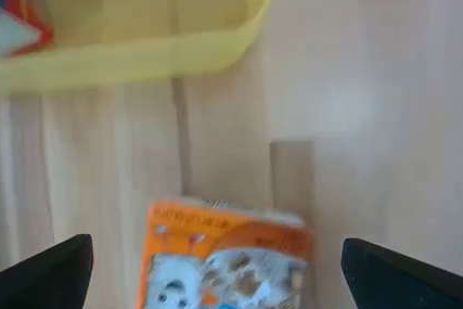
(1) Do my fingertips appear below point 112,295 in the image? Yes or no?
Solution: No
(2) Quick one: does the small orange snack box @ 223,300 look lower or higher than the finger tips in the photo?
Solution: Lower
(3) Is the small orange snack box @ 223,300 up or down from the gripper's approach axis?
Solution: Down
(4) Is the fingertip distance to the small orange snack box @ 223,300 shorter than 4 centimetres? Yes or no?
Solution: No
